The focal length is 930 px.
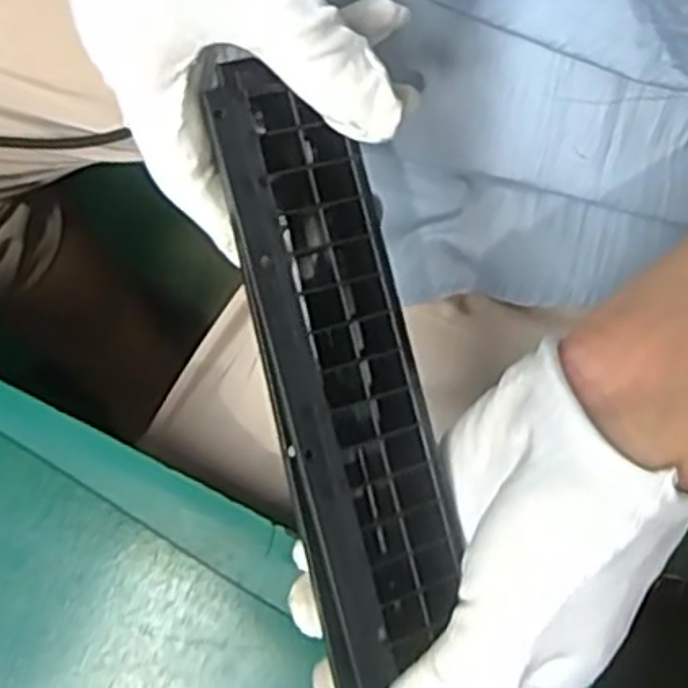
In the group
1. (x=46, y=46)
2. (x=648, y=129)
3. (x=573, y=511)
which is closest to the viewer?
(x=573, y=511)

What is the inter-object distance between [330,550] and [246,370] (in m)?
0.182

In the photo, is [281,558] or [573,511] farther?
[281,558]

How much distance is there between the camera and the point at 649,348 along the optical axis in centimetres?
23.7

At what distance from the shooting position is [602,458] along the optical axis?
222 millimetres

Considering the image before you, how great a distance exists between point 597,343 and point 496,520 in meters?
0.054

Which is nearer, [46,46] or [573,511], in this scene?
[573,511]

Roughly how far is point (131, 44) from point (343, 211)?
0.072 m

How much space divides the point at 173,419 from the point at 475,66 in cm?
22.6

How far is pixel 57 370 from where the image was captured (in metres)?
0.749

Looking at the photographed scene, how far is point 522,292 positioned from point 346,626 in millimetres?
171

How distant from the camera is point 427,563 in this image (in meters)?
0.270

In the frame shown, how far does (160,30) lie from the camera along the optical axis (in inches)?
9.44

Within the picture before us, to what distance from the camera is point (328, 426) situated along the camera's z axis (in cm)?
26.2

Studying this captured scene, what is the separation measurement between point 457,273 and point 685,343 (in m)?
0.162

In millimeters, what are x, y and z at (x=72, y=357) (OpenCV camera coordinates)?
(-216, 9, 755)

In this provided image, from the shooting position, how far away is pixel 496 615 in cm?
23.3

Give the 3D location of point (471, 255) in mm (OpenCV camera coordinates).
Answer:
(55, -38, 391)

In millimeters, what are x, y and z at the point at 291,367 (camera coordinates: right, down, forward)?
(-15, 6, 265)

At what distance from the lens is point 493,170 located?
0.360 metres

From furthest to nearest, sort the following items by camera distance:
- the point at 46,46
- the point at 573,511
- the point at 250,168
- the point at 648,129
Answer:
1. the point at 46,46
2. the point at 648,129
3. the point at 250,168
4. the point at 573,511

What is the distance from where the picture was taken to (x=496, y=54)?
32.9 centimetres

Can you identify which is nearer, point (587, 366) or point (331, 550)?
point (587, 366)
